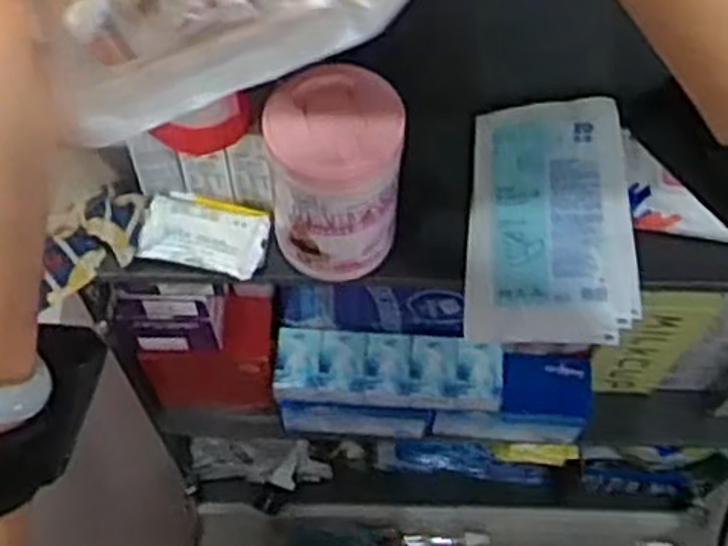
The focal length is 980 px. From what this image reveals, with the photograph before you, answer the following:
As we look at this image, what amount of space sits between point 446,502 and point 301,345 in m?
0.62

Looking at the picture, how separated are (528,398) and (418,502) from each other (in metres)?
0.49

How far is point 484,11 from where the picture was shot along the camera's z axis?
103.4 centimetres

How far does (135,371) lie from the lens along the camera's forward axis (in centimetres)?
109.0

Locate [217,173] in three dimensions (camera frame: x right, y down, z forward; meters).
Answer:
(-0.124, -0.084, 0.819)

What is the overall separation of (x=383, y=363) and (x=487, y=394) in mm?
125

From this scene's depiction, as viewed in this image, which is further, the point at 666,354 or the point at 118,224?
the point at 666,354

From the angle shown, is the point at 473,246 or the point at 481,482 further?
the point at 481,482

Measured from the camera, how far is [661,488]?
5.241ft

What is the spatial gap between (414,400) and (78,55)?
0.86m

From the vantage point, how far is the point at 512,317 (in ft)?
2.67

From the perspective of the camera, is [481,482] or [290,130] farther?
[481,482]

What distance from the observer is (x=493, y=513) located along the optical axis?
5.451 feet

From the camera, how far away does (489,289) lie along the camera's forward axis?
0.83m

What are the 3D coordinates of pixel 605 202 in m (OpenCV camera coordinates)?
(0.205, -0.060, 0.840)

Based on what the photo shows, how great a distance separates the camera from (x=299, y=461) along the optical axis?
1.49 m

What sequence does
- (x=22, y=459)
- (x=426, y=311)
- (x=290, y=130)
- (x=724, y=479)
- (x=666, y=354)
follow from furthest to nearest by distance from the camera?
(x=724, y=479), (x=666, y=354), (x=426, y=311), (x=290, y=130), (x=22, y=459)

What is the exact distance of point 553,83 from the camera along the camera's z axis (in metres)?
1.04

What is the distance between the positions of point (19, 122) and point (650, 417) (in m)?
1.18

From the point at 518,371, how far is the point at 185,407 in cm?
42.3

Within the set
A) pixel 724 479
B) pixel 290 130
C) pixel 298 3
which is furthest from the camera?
pixel 724 479

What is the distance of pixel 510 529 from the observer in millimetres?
1670

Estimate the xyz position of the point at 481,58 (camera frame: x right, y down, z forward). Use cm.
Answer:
(12.5, -22.9, 104.5)
